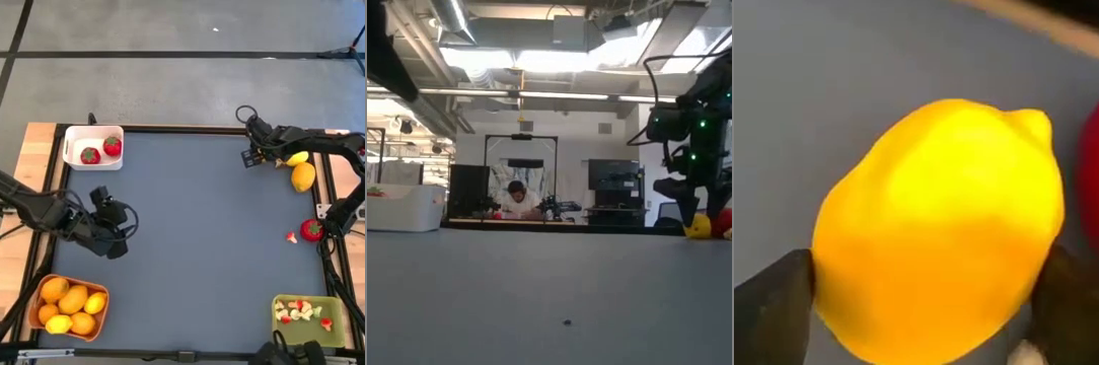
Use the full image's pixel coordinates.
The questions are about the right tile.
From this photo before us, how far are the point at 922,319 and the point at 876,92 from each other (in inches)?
2.67

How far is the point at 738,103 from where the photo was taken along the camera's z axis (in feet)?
0.412

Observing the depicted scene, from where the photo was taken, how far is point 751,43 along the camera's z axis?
0.419 feet

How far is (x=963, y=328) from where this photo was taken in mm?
101

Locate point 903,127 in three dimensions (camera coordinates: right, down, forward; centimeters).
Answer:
(-0.3, -1.1, 10.0)

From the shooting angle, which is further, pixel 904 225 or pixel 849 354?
pixel 849 354

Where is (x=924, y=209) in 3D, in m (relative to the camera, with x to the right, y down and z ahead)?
(0.001, 0.005, 0.092)

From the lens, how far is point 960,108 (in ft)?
0.318

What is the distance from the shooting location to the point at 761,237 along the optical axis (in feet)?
0.410

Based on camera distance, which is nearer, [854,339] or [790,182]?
[854,339]

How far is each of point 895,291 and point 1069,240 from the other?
73 mm

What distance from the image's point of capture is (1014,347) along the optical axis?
0.142m

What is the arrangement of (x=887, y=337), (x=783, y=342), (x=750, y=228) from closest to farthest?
(x=783, y=342), (x=887, y=337), (x=750, y=228)

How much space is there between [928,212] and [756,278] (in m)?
0.035

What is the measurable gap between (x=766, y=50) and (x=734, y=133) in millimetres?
25

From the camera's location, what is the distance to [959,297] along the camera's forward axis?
98 mm

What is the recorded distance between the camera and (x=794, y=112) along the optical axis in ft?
0.425
